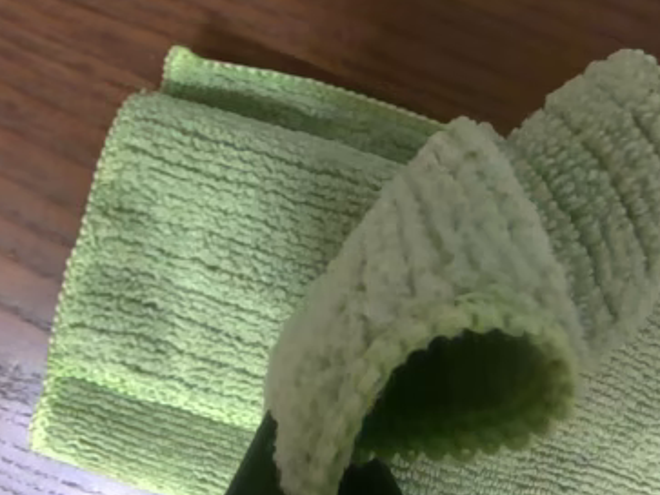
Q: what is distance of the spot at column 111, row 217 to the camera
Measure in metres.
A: Looks like 0.14 m.
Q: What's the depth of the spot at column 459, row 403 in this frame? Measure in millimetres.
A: Maybe 97 mm.
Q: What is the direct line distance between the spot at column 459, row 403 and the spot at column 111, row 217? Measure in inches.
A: Roughly 3 in in a straight line.
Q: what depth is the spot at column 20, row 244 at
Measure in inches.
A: 6 in from the camera.
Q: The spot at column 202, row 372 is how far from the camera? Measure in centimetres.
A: 14 cm, roughly.
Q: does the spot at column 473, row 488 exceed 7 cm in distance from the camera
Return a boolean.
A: true
